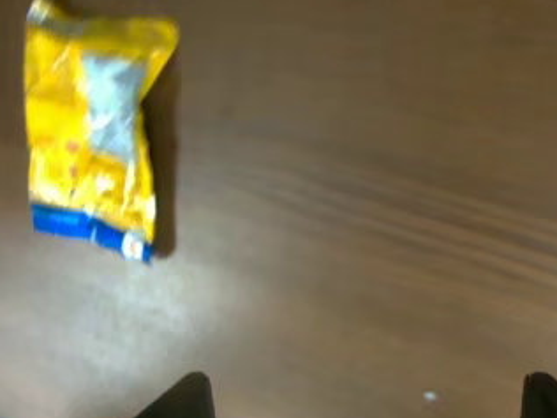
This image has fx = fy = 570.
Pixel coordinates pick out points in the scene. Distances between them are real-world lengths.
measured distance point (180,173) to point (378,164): 14.8 centimeters
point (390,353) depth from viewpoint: 35.1 centimeters
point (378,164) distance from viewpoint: 32.8 centimeters
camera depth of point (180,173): 40.9 centimeters
